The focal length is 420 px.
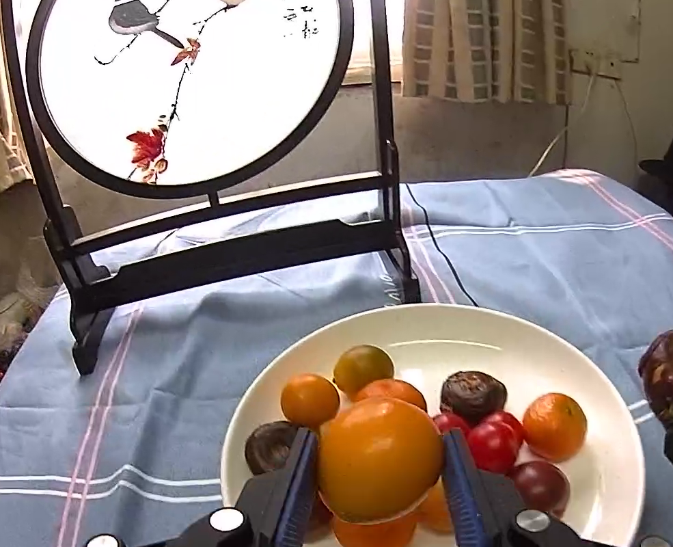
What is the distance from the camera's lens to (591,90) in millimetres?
981

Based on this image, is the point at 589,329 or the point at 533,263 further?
the point at 533,263

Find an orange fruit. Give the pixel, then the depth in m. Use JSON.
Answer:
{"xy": [381, 459], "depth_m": 0.099}

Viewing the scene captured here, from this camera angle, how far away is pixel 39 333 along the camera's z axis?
419mm

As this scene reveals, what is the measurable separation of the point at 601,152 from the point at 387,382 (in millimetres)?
1190

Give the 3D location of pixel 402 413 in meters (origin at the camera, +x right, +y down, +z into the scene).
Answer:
(0.018, 0.037, 0.108)

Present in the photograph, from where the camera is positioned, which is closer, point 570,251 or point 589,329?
point 589,329

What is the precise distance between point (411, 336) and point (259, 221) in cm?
32.7

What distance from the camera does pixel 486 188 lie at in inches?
24.50

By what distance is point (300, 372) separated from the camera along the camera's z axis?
0.293 metres

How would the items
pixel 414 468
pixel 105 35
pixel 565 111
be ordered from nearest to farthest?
pixel 414 468 → pixel 105 35 → pixel 565 111

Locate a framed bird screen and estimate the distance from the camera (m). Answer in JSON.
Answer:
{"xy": [190, 46], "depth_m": 0.315}

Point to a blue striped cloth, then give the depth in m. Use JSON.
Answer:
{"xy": [555, 244], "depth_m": 0.464}

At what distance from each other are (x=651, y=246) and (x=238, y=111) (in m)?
0.506

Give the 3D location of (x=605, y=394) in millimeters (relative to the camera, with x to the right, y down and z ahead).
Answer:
(177, 75, 227)

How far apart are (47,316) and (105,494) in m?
0.313

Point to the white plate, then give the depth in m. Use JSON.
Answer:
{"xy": [603, 504], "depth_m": 0.176}

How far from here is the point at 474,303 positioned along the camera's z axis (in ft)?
1.245

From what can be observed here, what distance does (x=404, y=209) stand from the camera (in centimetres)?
54.4

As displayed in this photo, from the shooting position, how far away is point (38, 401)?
32.1 centimetres

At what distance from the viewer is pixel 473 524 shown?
0.071 metres
